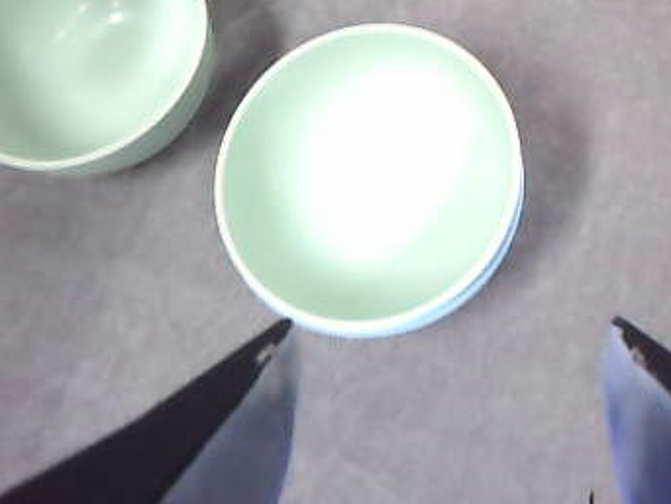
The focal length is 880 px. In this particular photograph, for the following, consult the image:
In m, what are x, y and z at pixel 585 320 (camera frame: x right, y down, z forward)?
(0.115, 0.032, 0.400)

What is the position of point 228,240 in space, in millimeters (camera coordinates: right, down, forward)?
(-44, -5, 380)

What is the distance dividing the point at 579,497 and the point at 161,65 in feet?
1.004

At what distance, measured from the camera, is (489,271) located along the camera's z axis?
0.356 meters

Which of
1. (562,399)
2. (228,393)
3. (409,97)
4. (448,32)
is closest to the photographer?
(228,393)

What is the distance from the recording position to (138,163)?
482mm

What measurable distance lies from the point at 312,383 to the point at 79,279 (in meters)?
0.132

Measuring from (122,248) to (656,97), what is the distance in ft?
0.915

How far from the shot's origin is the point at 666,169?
409 millimetres

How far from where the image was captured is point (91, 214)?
1.565ft

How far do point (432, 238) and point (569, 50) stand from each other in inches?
4.94

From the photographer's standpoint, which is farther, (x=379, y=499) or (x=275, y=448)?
(x=379, y=499)

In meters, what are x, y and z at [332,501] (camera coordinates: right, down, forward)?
(0.000, 0.109, 0.404)

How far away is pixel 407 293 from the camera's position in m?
0.387

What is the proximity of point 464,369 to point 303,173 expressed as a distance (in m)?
0.121

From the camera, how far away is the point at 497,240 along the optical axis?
352mm

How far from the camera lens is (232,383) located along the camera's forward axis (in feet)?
0.361

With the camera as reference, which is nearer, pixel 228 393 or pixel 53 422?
pixel 228 393

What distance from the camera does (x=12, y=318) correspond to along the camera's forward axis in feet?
1.529

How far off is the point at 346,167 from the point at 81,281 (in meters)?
0.144

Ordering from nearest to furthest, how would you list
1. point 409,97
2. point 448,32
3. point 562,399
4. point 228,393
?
point 228,393 → point 562,399 → point 409,97 → point 448,32

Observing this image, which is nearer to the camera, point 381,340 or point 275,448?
point 275,448

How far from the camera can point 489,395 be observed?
402mm
